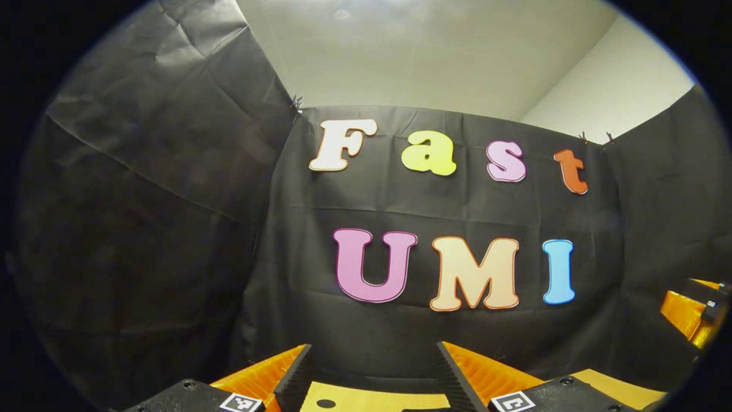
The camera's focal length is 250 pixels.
camera-to-point at <519, 196> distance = 33.3 inches
dist the point at <525, 138> to the point at <444, 227> = 26.1 inches
3D distance between the point at <548, 109> and the point at <327, 276> = 95.3 inches
range to the point at <548, 109> = 64.1 inches
the point at <327, 276> range from camera = 34.0 inches
